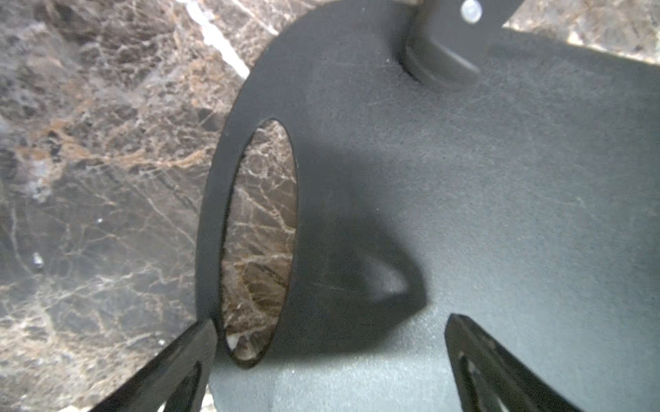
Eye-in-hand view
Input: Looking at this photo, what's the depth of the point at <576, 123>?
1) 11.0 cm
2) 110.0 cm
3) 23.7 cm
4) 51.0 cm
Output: 1)
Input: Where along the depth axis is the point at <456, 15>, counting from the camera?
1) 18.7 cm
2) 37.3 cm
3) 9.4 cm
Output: 3)
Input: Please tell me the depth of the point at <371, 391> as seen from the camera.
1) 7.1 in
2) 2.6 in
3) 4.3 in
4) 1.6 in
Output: 3)
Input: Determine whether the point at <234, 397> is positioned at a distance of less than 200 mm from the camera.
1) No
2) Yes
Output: 2)
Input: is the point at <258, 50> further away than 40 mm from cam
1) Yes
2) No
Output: 1)
